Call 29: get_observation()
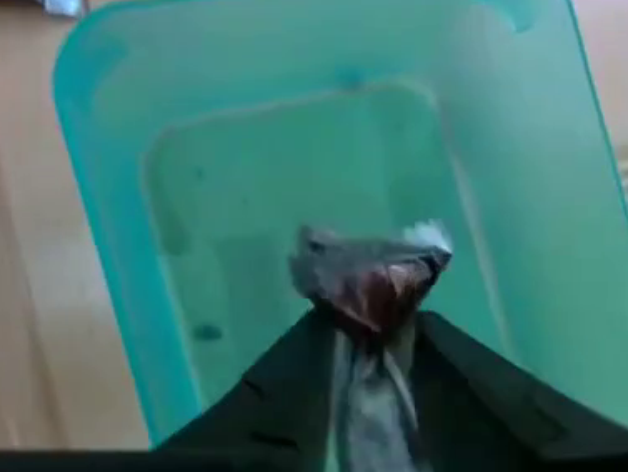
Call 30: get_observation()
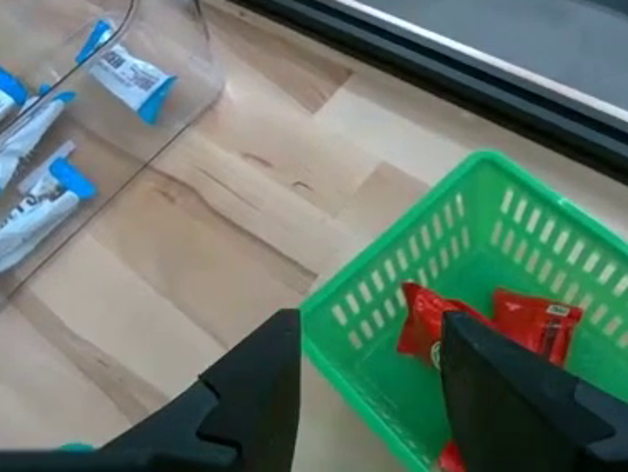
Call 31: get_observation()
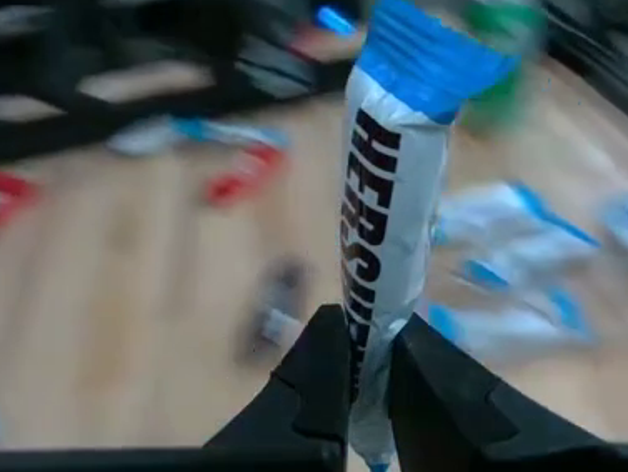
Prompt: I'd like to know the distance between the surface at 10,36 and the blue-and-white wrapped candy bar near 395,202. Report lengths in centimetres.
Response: 25.9 centimeters

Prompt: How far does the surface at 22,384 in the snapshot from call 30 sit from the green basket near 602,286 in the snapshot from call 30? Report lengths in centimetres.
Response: 27.8 centimeters

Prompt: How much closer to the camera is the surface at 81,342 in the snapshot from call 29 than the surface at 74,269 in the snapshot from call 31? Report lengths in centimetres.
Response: 27.9 centimeters

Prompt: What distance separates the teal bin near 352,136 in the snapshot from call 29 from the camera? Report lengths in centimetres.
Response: 19.0 centimeters

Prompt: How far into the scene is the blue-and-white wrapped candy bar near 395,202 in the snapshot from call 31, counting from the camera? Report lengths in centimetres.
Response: 8.1 centimeters

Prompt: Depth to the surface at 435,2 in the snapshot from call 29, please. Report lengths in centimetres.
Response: 14.8 centimeters

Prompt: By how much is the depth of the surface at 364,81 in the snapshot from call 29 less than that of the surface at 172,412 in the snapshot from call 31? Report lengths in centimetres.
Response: 13.5 centimeters

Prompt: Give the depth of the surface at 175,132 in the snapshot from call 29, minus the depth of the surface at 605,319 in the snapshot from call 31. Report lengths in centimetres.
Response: -14.6 centimeters

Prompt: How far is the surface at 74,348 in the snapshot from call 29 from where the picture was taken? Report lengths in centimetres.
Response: 16.7 centimeters

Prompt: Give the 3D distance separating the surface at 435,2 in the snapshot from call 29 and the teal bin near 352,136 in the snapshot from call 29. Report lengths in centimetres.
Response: 5.5 centimeters

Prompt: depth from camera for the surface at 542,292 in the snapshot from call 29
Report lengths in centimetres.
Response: 17.1 centimeters

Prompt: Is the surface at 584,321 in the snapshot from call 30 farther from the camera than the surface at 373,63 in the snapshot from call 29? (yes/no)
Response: yes

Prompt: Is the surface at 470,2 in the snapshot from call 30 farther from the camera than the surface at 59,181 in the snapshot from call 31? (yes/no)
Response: yes

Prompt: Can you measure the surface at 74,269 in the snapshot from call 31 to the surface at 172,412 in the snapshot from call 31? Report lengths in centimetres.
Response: 18.2 centimeters

